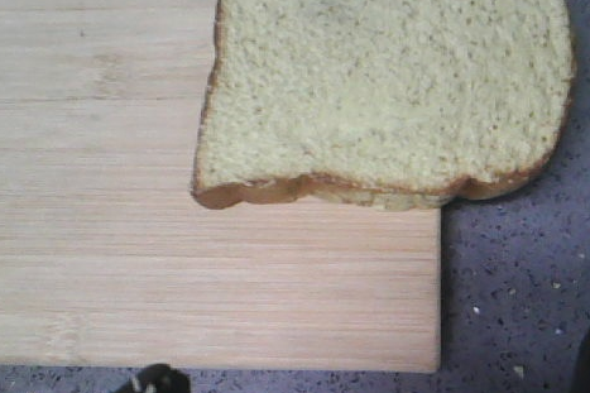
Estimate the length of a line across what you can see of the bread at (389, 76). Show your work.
Physical size ≈ 13.9 cm
Endpoints: (209, 76), (571, 78)
Apparent size = sqrt((571 - 209)^2 + (78 - 76)^2) = 362 px
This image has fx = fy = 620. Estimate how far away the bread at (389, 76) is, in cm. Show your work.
Depth = focal length * physical size / apparent size = 620 * 13.9 / 362 = 23.8 cm
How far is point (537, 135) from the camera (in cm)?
22.8
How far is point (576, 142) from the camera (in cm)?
26.0
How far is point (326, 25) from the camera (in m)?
0.25
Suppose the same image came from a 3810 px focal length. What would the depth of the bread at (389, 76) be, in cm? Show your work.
Depth = focal length * physical size / apparent size = 3810 * 13.9 / 362 = 146.3 cm
